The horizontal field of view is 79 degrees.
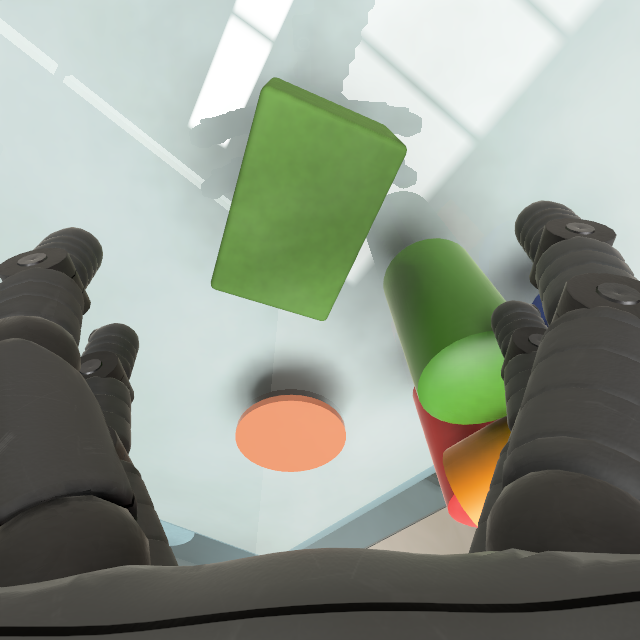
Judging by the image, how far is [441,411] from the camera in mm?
175

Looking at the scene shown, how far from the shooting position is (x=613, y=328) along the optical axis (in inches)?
2.53

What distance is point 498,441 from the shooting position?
0.174 m

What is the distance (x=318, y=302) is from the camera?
19.1 centimetres

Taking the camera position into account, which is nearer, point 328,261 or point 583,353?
point 583,353

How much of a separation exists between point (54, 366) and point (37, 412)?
0.042 feet

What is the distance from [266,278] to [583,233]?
0.407 ft

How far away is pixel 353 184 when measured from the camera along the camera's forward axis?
0.158 m

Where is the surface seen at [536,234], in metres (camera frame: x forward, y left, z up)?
(0.110, -0.061, 0.024)

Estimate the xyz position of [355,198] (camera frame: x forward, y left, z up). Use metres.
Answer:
(0.162, -0.015, 0.050)

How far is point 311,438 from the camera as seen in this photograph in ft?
1.045

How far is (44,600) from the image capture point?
33mm

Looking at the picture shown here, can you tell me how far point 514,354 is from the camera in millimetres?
122

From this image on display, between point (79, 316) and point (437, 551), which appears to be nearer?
point (79, 316)

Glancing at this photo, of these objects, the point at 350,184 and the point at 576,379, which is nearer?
the point at 576,379

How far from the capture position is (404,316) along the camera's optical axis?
196 mm

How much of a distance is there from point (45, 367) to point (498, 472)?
95 millimetres

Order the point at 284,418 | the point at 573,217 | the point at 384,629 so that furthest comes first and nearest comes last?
1. the point at 284,418
2. the point at 573,217
3. the point at 384,629

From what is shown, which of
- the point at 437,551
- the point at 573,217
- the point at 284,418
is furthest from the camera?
the point at 437,551

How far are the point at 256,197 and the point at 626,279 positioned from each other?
0.417 feet

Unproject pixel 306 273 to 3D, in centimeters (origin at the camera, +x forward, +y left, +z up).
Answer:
(18.1, 0.6, 2.2)

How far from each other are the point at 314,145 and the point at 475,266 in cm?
10.8
